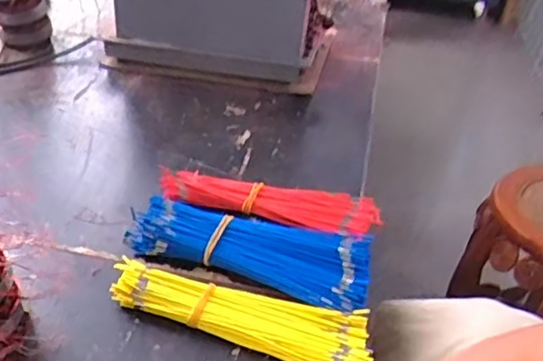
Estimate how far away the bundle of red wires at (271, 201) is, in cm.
69.4
